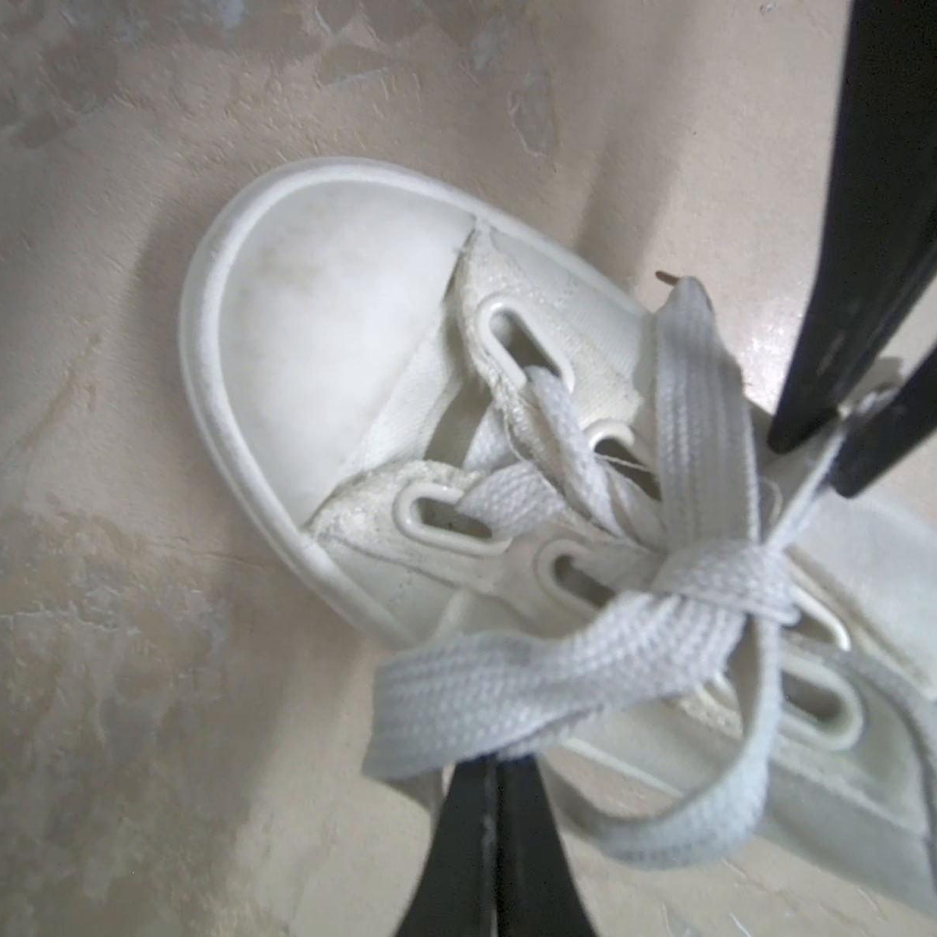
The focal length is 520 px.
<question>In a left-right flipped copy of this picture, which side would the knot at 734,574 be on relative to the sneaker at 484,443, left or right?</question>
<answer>left</answer>
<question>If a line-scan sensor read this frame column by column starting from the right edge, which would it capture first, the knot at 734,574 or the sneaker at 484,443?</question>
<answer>the knot</answer>
